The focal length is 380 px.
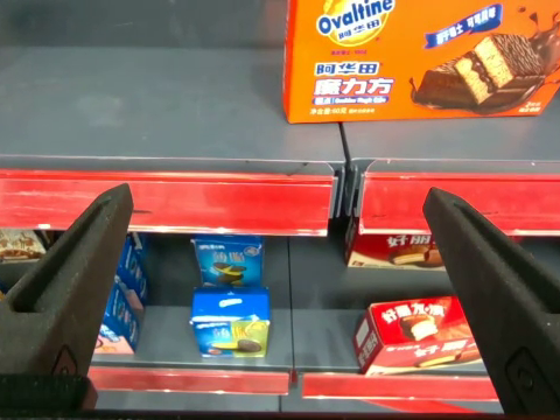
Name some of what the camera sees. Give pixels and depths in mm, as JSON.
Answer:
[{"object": "orange box", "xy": [419, 58], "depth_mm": 230}]

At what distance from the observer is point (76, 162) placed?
0.765 ft

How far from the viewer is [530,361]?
0.266 ft

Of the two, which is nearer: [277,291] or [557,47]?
[557,47]

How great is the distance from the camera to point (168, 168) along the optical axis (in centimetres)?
23.7

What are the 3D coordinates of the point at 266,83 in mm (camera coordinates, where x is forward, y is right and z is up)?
(291, -11, 97)

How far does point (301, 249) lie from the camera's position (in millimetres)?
685

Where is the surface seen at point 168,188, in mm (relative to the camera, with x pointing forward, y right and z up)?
(232, -69, 13)

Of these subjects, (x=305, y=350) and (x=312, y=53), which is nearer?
(x=312, y=53)

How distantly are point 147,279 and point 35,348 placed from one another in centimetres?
58.3

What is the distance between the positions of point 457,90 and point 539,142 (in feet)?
0.20

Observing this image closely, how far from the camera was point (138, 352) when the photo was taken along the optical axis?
54.6 centimetres

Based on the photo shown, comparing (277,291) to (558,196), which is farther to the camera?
(277,291)

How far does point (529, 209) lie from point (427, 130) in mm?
79

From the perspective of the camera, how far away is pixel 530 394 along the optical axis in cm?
8.1

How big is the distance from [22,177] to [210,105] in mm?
131

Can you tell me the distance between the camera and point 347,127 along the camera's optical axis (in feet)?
0.84

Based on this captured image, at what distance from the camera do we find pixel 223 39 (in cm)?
33.3
